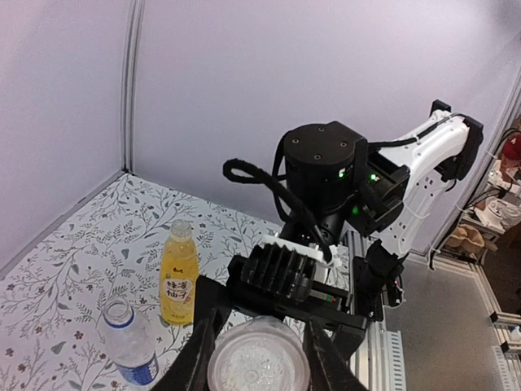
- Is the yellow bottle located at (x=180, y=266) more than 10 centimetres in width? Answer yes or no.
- No
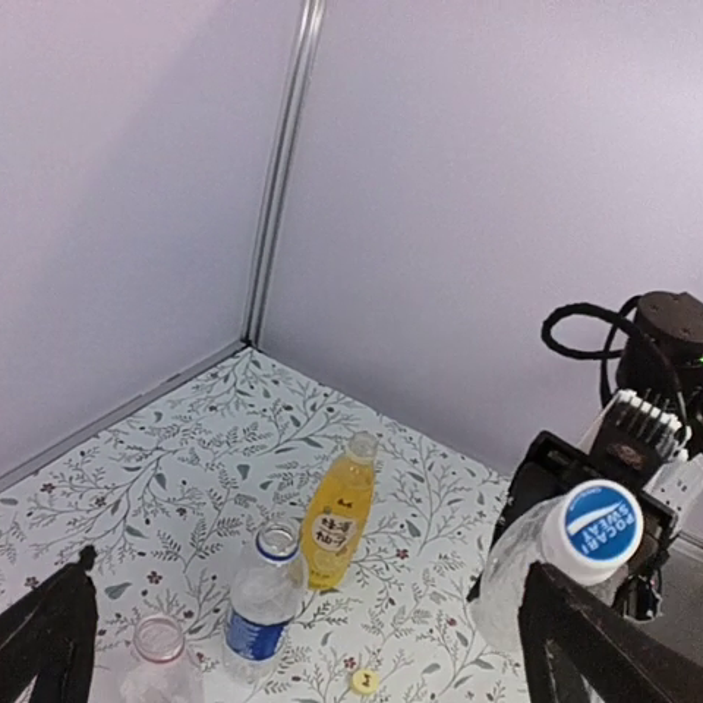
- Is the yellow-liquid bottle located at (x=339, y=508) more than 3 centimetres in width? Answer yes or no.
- Yes
